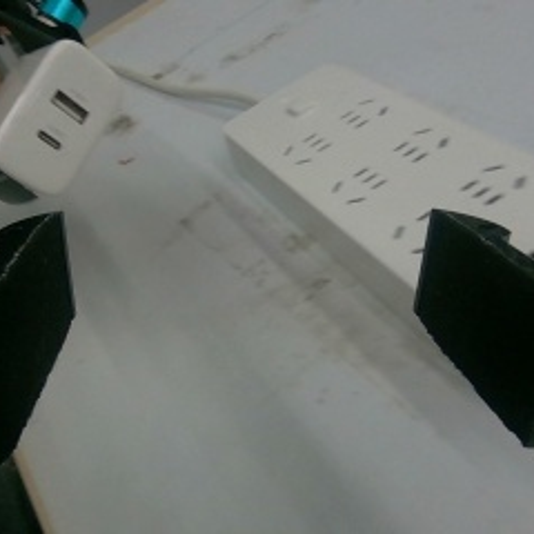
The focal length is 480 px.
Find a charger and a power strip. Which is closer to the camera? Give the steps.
Charger: at (47, 110), depth ≈ 16.4 cm
Power strip: at (426, 188), depth ≈ 21.8 cm
Depths: 16.4 < 21.8
Closer: charger
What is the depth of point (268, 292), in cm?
24.6
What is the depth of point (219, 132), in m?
0.348
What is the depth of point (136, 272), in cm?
28.7
